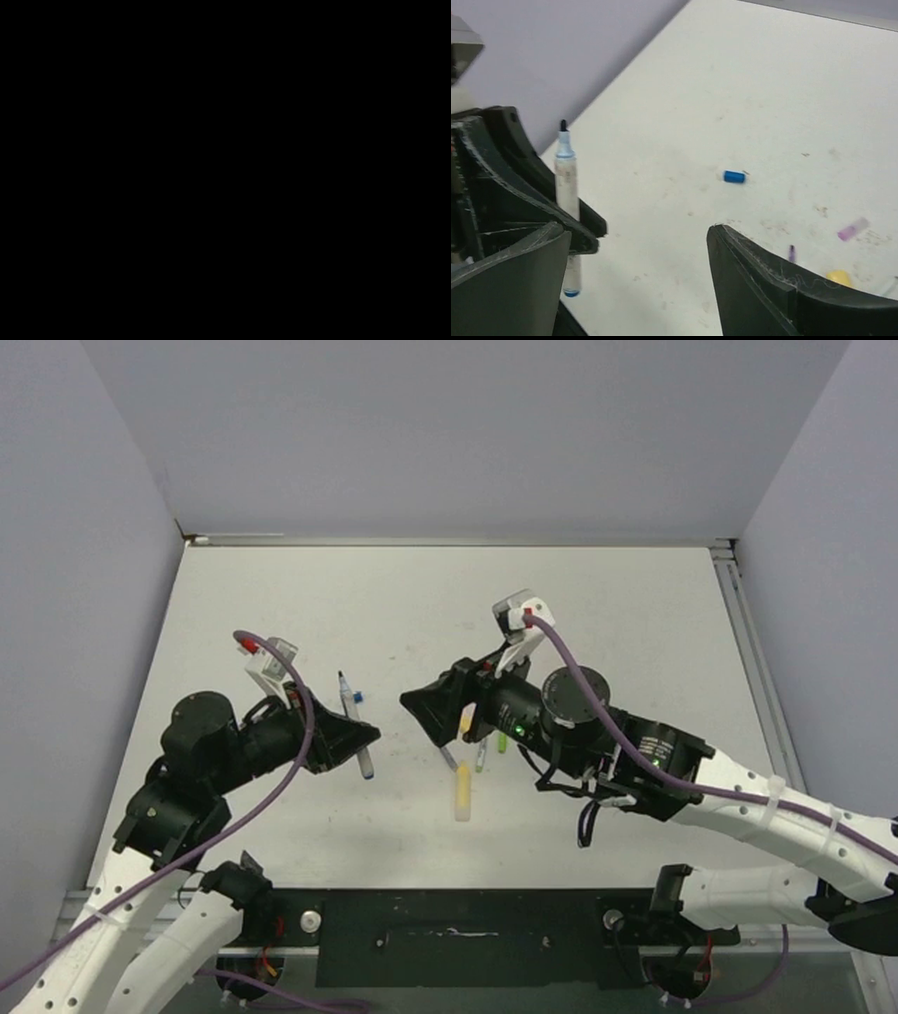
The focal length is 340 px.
**Question:** How much further along its pointing direction must the tool tip go to reach the level of the pen at (568, 183)? Tell me briefly.
**Answer:** Approx. 69 millimetres.

**Question:** Tool tip moves 510 millimetres along its heading. Still short of the blue cap at (734, 176) afterwards?
**Answer:** no

**Question:** To get my fingers lined up with the pen at (568, 183), which way and how far do I move sideways? Tell me briefly.
**Answer:** Estimate: 49 millimetres to the left.

**Question:** Would you say the blue cap at (734, 176) is left or right of the gripper? Tell me briefly.
**Answer:** Hmm, right.

